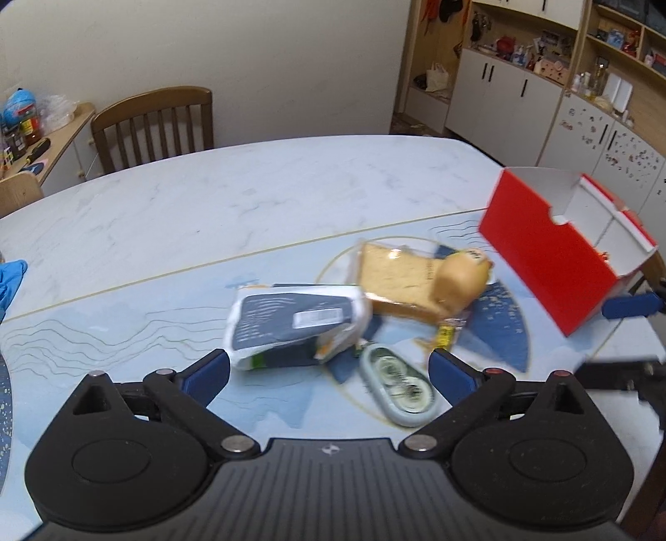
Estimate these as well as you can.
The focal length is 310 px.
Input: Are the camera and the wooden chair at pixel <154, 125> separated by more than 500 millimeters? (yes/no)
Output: yes
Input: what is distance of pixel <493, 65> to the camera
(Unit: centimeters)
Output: Close to 173.9 centimeters.
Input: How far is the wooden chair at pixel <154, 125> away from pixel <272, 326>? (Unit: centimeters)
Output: About 108.7 centimeters.
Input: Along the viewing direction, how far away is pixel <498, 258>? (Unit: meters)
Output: 0.387 meters.
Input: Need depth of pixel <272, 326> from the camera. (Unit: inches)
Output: Around 8.6 inches.
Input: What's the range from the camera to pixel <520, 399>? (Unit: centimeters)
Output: Close to 7.9 centimeters.
